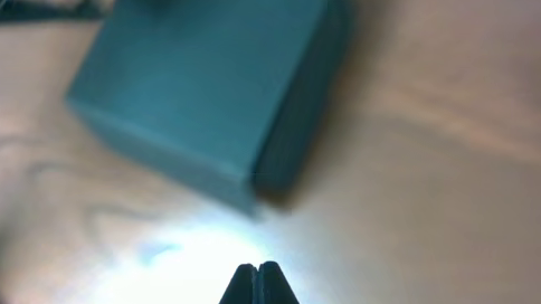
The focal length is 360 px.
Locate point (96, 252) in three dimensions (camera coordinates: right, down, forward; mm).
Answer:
(-194, 112, 393)

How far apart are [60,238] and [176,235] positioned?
159 mm

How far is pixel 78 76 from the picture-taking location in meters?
0.328

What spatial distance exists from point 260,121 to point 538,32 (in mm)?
233

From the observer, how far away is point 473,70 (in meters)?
0.307

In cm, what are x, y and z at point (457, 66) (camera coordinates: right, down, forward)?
(15.6, -7.2, 31.1)

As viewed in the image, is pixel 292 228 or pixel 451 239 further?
pixel 292 228

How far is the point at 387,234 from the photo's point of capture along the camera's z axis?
30.2 cm

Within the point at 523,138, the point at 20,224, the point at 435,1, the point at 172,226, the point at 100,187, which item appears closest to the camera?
the point at 523,138

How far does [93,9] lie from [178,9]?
0.237 feet

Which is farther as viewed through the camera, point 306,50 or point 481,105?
point 481,105

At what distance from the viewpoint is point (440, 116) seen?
0.308m

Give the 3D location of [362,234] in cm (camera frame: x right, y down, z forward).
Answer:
(7.7, 6.9, 30.9)

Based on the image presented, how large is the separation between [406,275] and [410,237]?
0.099ft

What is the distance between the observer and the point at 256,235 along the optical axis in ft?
1.108

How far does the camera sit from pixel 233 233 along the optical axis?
0.346 meters

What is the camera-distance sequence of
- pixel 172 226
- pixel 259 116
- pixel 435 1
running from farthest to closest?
1. pixel 172 226
2. pixel 435 1
3. pixel 259 116

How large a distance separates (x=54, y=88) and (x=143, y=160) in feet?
0.690

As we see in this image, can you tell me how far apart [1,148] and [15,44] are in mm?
157

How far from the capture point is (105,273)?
15.09 inches

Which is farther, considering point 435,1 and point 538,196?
point 435,1

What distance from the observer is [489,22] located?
31.1 cm

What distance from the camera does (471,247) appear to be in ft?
0.924
